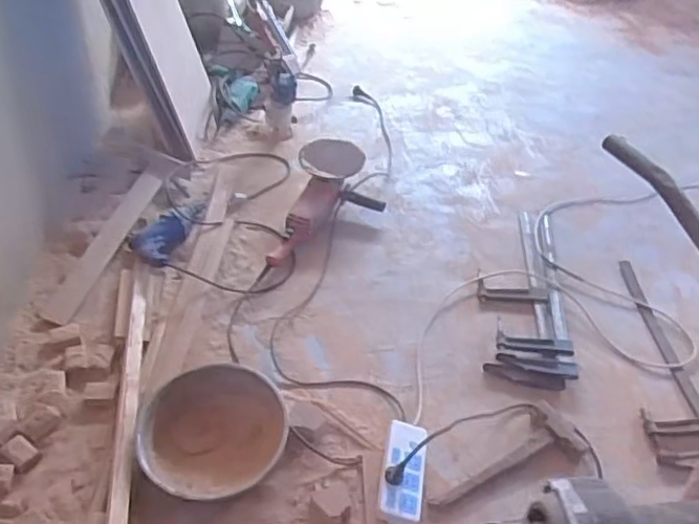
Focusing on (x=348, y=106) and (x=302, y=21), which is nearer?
(x=348, y=106)

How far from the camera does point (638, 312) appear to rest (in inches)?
62.23

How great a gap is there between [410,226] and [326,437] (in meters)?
0.69

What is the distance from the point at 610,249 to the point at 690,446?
589 millimetres

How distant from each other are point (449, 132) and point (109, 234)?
1.07 m

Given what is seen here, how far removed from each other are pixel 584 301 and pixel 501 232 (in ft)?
0.96

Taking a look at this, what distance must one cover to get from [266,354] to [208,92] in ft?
3.10

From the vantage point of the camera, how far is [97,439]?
1.26 m

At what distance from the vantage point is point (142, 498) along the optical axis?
1133mm

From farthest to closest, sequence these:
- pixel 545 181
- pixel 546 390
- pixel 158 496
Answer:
pixel 545 181 > pixel 546 390 > pixel 158 496

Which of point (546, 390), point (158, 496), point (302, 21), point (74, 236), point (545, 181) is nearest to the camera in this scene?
point (158, 496)

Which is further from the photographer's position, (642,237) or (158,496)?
(642,237)

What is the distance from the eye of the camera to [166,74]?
181.9cm

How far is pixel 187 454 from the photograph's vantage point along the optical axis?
121.4cm

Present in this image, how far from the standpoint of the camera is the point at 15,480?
46.35 inches

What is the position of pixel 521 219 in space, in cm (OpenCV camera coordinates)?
(47.3, -11.7, 178.3)

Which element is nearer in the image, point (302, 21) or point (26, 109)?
point (26, 109)

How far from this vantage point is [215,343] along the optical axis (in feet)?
4.79

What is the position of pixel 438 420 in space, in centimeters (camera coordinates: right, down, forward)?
(18.2, 32.5, 133.0)

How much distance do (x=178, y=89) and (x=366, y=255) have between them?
745 millimetres

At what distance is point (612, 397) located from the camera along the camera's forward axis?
1.39 meters

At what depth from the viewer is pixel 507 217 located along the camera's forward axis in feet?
5.87

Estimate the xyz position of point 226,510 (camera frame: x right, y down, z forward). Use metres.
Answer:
(-0.219, 0.445, 1.171)
